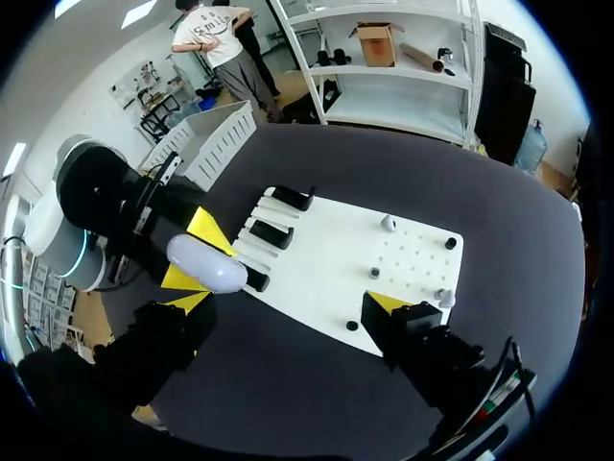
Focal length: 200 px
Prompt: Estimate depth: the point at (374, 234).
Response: 23.1 centimetres

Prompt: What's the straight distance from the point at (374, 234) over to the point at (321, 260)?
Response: 7.1 centimetres

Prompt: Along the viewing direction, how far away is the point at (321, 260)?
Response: 23.7 centimetres

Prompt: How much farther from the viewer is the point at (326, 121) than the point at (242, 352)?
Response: 128.9 centimetres

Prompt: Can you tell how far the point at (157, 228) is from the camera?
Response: 40.3 centimetres

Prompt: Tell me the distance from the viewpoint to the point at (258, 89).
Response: 143.9 centimetres

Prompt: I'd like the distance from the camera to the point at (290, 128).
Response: 41.8 centimetres

